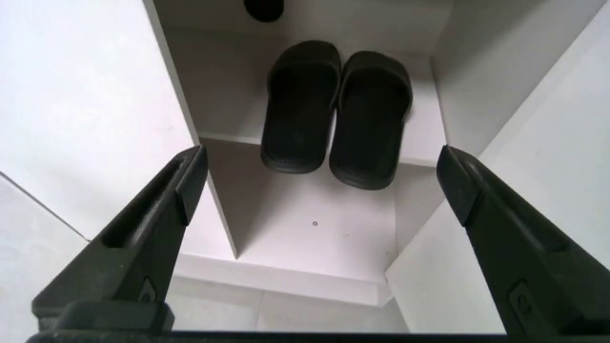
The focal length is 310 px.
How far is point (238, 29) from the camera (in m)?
0.46
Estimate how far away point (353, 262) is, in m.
0.46
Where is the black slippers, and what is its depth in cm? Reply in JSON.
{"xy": [367, 114], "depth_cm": 33.7}
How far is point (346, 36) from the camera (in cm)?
44.6
